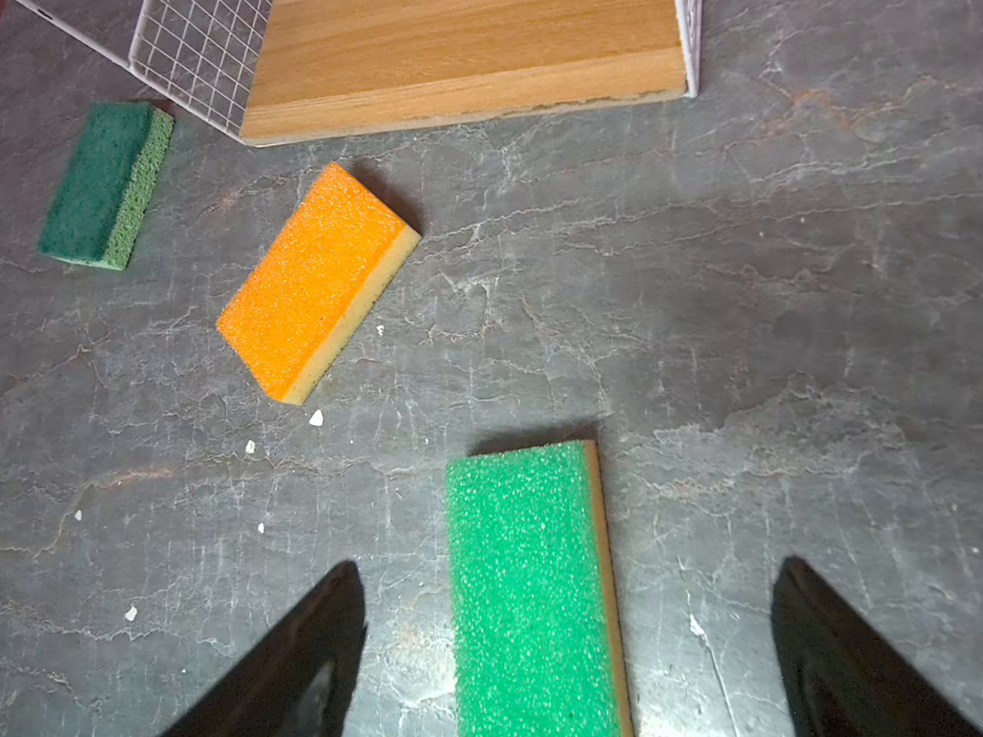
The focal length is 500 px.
<question>A horizontal line sweeps up the photo from the bottom edge. Which of the orange sponge at (314, 279) or the bright green sponge at (534, 600) does it touch first?</question>
<answer>the bright green sponge</answer>
<question>After releasing the orange sponge at (314, 279), which way in the camera image should the wrist move to get to the bright green sponge at (534, 600), right or left?</question>
<answer>right</answer>
<question>Pulling the orange sponge at (314, 279) to centre it in the picture: is the trailing edge its left or right side?</question>
<answer>left</answer>
